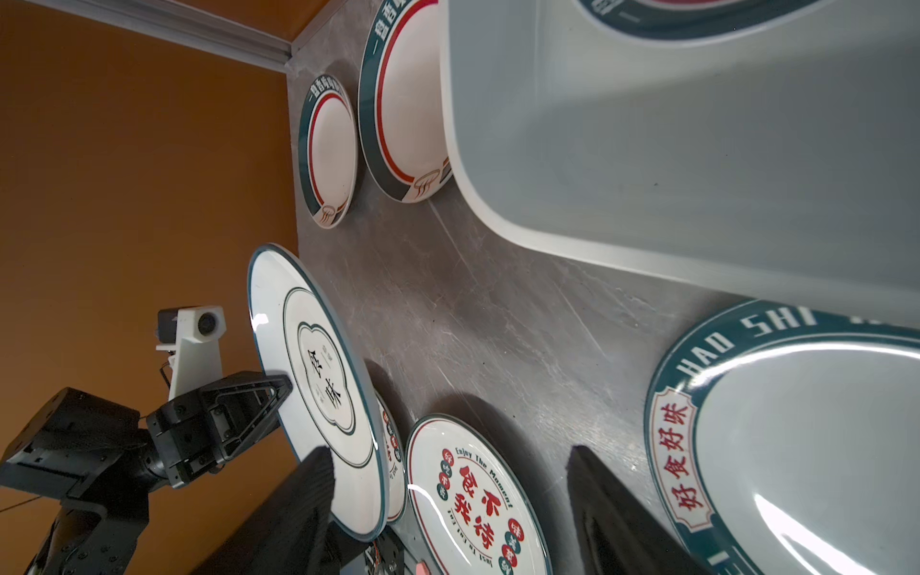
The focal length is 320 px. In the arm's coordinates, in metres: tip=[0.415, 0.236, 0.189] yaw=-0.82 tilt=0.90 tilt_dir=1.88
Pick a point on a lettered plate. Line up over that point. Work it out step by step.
Lettered plate: at (784, 404)
Where the gripper would land: (645, 336)
Gap right in the image ~ 0.064 m
Gap up in the image ~ -0.018 m
Image right, in the arm's axes = (cos(yaw), sin(yaw)) = (cos(-0.82), sin(-0.82)) = (0.682, -0.731)
Image up, in the arm's axes = (-sin(yaw), cos(yaw)) = (0.731, 0.682)
Move = gap right * image right + gap up * image up = 0.064 * (0.682, -0.731) + (-0.018) * (0.731, 0.682) = (0.030, -0.059) m
New position = tip + move = (0.415, 0.236) + (0.030, -0.059) = (0.445, 0.177) m
Distance to move = sqrt(0.030**2 + (-0.059)**2) = 0.066 m
Lined up before moving (within 0.02 m)? 0.066 >= 0.02, so no
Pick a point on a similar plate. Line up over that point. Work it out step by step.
Similar plate: at (330, 414)
Where the gripper would land: (645, 336)
Gap right in the image ~ -0.164 m
Gap up in the image ~ -0.064 m
Image right, in the arm's axes = (cos(yaw), sin(yaw)) = (cos(-0.82), sin(-0.82)) = (0.682, -0.731)
Image up, in the arm's axes = (-sin(yaw), cos(yaw)) = (0.731, 0.682)
Move = gap right * image right + gap up * image up = -0.164 * (0.682, -0.731) + (-0.064) * (0.731, 0.682) = (-0.159, 0.076) m
New position = tip + move = (0.415, 0.236) + (-0.159, 0.076) = (0.256, 0.312) m
Distance to move = sqrt((-0.159)**2 + 0.076**2) = 0.176 m
Lined up before moving (within 0.02 m)? 0.176 >= 0.02, so no
